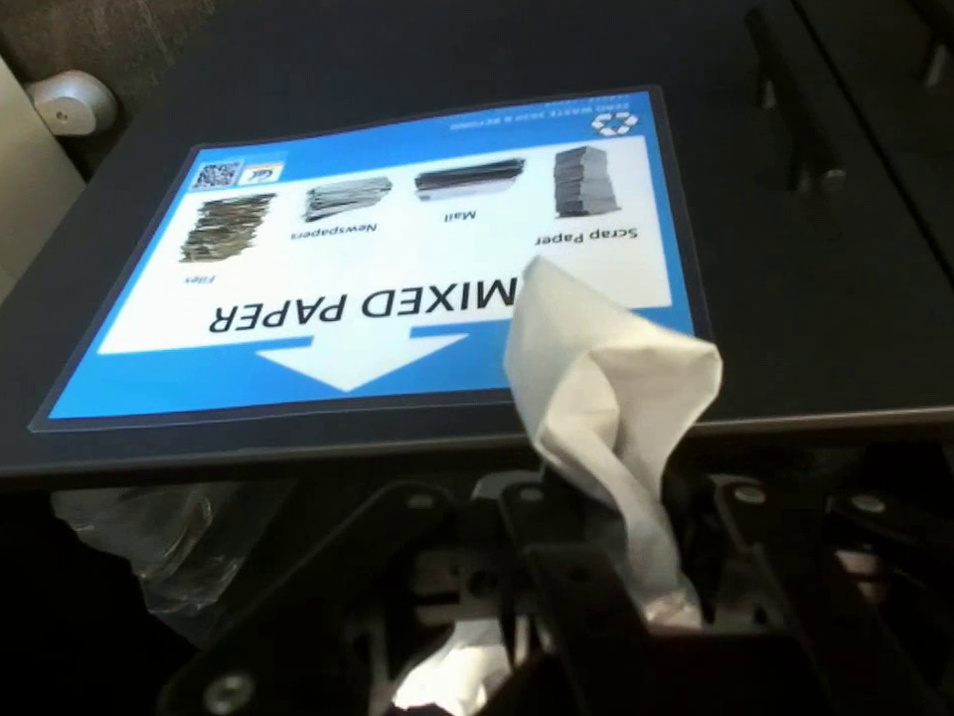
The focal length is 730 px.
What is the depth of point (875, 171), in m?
0.327
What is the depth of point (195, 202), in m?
0.424
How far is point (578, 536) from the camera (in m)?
0.115
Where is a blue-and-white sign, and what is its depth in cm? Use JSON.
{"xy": [321, 289], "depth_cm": 34.4}
